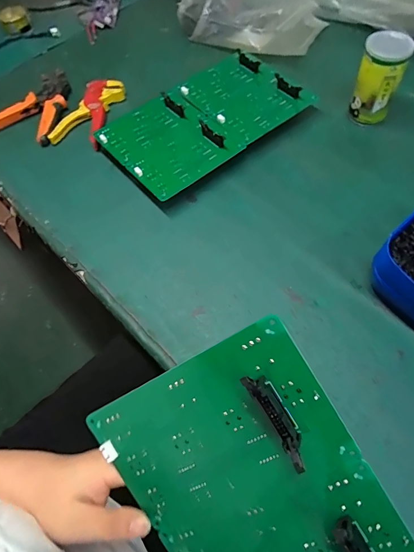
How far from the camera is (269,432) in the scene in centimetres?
21.2

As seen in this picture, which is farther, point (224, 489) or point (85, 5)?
point (85, 5)

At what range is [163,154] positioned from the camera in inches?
22.66

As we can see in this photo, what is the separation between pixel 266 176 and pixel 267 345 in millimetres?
413

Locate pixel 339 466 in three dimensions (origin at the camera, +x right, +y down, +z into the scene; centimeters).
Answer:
(8.0, 11.5, 19.9)

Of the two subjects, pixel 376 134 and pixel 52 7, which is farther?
pixel 52 7

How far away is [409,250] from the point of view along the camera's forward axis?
427mm

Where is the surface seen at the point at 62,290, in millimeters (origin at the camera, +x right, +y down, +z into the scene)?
(-530, 57, 1310)

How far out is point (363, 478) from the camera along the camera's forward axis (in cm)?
19.4

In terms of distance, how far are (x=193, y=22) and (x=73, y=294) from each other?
926 mm

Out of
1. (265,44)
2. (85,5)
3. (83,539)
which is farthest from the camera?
(85,5)

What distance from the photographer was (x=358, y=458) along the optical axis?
194mm

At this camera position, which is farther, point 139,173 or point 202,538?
point 139,173

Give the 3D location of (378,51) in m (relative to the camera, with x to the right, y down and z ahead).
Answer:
(0.256, -0.330, 0.536)

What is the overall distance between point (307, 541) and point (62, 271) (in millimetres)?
1254

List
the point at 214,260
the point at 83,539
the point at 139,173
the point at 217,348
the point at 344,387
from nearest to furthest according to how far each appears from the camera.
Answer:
the point at 217,348
the point at 83,539
the point at 344,387
the point at 214,260
the point at 139,173

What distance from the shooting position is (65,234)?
0.544 meters

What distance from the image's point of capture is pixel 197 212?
542 mm

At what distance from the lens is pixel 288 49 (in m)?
0.758

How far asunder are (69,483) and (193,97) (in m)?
0.614

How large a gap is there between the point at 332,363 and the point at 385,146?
15.74 inches

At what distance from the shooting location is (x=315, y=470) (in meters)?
0.205

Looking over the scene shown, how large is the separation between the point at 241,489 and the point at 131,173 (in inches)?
18.67
